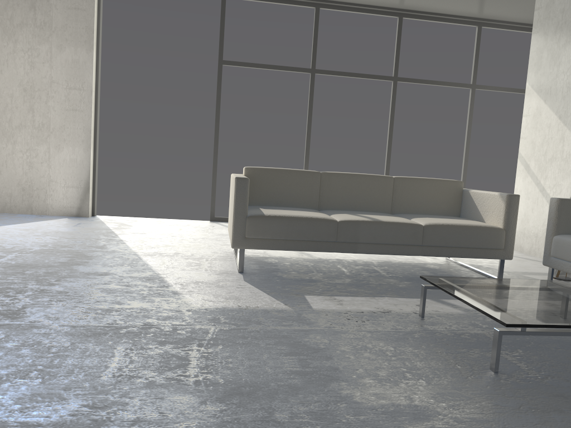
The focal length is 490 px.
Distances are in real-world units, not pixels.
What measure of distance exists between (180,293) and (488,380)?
149cm

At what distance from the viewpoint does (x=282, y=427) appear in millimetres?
1294

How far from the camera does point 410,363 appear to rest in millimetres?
1794

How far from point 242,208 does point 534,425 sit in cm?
199

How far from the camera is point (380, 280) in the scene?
3113mm

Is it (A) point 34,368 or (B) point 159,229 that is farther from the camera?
(B) point 159,229

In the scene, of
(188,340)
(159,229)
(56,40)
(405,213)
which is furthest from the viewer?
(56,40)

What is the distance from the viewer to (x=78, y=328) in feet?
6.29

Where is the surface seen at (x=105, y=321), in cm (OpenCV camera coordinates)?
(-73, 44, 201)

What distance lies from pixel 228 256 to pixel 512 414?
2.39 metres

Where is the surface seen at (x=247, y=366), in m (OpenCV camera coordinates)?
(-0.13, 0.51, 1.66)

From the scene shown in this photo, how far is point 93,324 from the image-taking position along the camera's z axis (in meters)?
1.97

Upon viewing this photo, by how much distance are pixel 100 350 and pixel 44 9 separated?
4418 millimetres

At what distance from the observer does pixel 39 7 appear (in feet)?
16.1

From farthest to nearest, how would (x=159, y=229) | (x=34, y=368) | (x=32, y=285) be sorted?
(x=159, y=229), (x=32, y=285), (x=34, y=368)

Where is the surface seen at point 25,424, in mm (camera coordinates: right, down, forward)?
(-644, 524, 1227)

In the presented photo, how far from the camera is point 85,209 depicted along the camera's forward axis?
5166 mm

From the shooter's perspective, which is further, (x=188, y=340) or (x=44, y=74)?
(x=44, y=74)

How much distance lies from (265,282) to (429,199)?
1617 millimetres

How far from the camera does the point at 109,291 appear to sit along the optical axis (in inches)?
96.7

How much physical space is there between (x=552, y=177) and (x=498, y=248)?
5.03 feet

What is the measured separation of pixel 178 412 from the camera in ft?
4.39

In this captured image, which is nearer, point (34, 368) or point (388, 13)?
point (34, 368)
